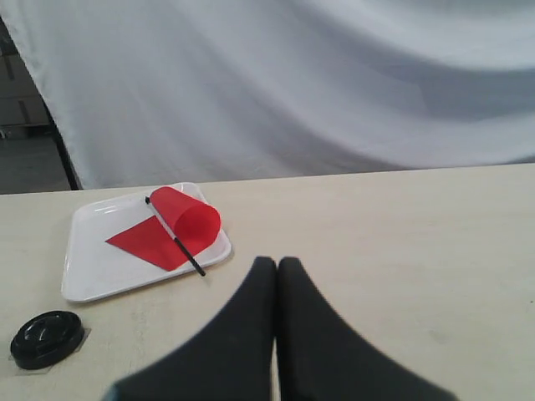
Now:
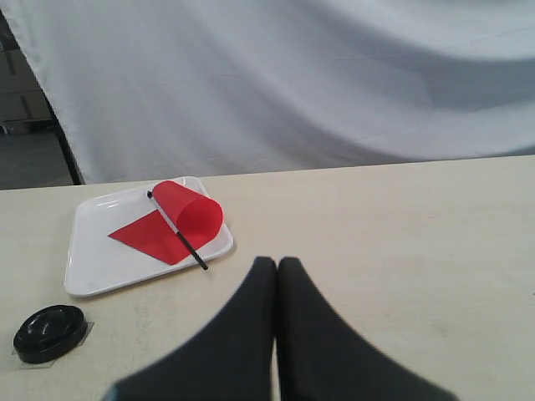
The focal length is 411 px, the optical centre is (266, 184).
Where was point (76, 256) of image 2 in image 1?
[73, 262]
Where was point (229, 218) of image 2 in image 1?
[227, 224]
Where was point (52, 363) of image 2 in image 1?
[48, 369]
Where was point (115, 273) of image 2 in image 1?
[113, 279]
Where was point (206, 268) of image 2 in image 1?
[203, 274]
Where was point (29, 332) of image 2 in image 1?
[26, 337]
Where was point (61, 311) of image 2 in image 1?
[58, 317]
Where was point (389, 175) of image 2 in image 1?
[387, 183]
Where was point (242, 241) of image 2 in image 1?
[239, 247]
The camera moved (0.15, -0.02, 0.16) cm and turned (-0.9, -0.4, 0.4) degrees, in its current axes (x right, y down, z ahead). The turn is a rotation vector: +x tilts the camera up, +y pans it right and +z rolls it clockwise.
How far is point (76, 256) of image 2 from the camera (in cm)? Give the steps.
In image 1: (73, 262)
Lens distortion: small
Corrected for the turn = (73, 262) rotated by (0.9, 0.4, -0.4) degrees = (78, 256)
Disparity in x = 78 - 76 = 2 px, too small to triangulate
Estimated depth: about 53.4 cm
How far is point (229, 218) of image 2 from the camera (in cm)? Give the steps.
In image 1: (227, 224)
Lens distortion: small
Corrected for the turn = (227, 224) rotated by (0.9, 0.4, -0.4) degrees = (230, 218)
Disparity in x = 230 - 229 = 1 px, too small to triangulate
Estimated depth: about 59.1 cm
